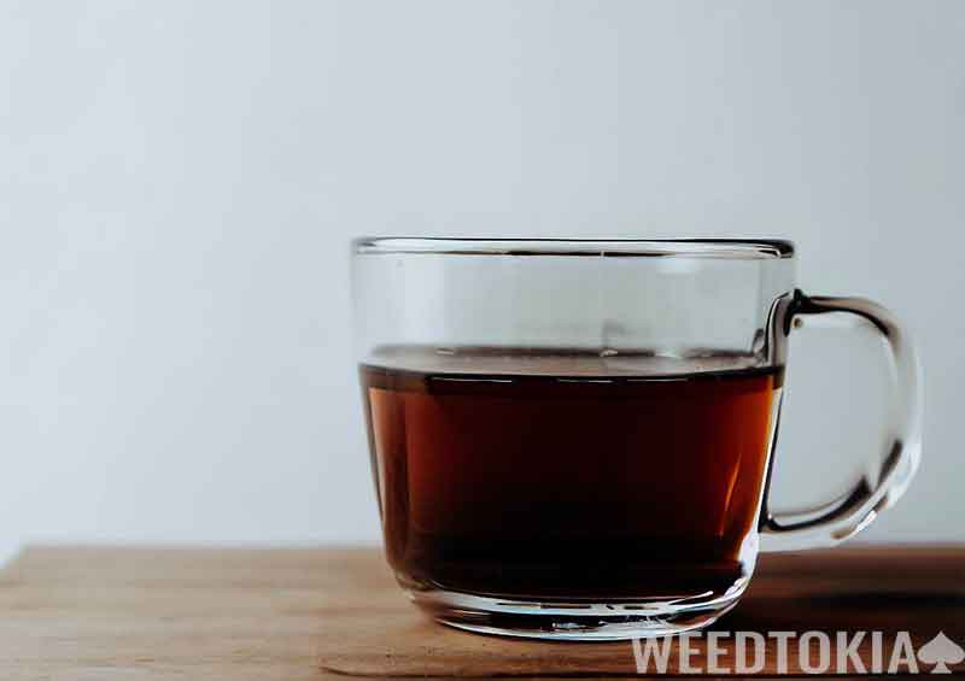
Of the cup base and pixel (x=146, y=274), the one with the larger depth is pixel (x=146, y=274).
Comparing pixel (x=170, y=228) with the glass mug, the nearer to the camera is the glass mug.
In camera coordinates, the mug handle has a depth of 17.9 inches.
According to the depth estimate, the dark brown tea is 16.5 inches from the camera.
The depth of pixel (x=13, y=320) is 23.2 inches.
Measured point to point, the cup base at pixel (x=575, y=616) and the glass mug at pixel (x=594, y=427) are 1.6 inches apart.
